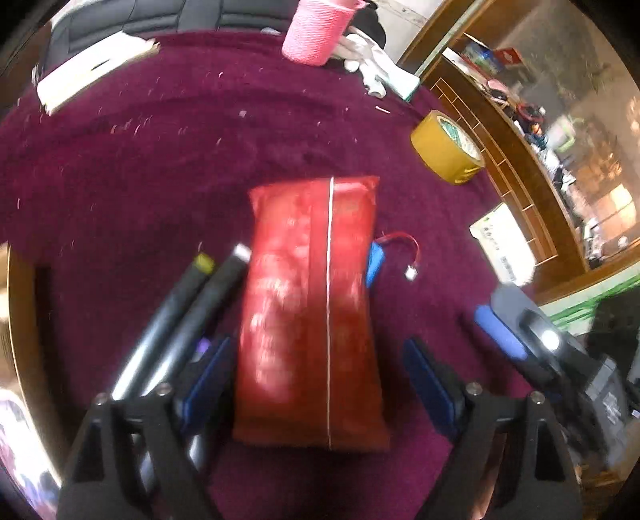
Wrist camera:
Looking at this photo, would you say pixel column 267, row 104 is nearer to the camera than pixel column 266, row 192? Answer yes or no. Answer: No.
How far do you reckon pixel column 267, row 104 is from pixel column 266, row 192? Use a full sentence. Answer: The distance of pixel column 267, row 104 from pixel column 266, row 192 is about 6 inches.
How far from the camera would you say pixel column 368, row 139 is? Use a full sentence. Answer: Measured from the camera, pixel column 368, row 139 is 10 inches away.
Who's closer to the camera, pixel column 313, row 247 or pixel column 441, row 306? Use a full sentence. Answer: In the depth comparison of pixel column 313, row 247 and pixel column 441, row 306, the closer one is pixel column 313, row 247.
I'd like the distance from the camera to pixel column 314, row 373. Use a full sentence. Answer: From where the picture was taken, pixel column 314, row 373 is about 4 inches away.
